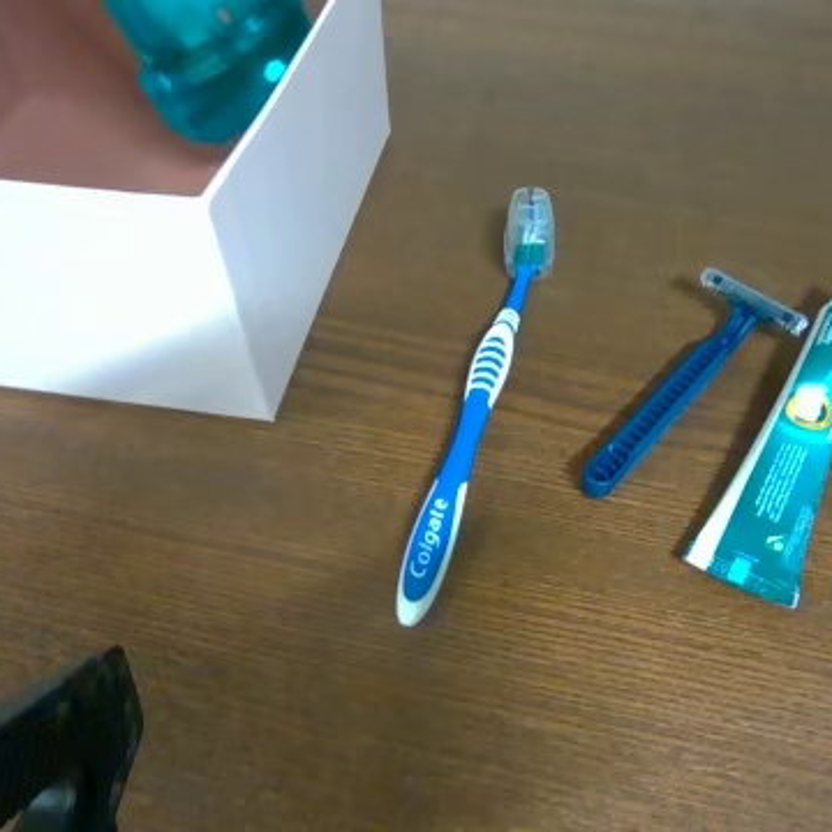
> Measured only along the gripper's pointing direction, how far away from the fingertips is the toothbrush at x=532, y=216?
[A] 24 cm
[B] 11 cm
[C] 5 cm
[D] 2 cm
[A] 24 cm
> My camera shows the toothbrush at x=532, y=216; should I move up or down in this frame to point straight at it?
[A] up
[B] down
[A] up
> Does the end effector need a leftward or rightward shift to align with the toothbrush at x=532, y=216?
[A] left
[B] right
[B] right
> How much does the wrist need to advance for the fingertips to be even with the blue razor at x=676, y=394?
[A] 18 cm
[B] 9 cm
[C] 4 cm
[D] 37 cm
[A] 18 cm
> For this frame, decide whether the end effector is aligned with the blue razor at x=676, y=394 to within 3 cm.
[A] Yes
[B] No
[B] No
